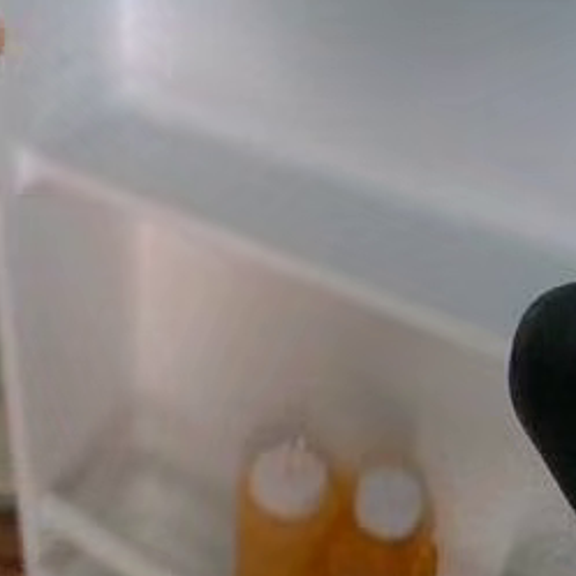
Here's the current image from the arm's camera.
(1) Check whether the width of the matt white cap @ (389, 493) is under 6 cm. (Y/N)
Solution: Y.
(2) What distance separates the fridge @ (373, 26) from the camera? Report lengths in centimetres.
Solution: 35.1 cm.
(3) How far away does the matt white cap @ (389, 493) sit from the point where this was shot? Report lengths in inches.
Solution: 17.5 in.
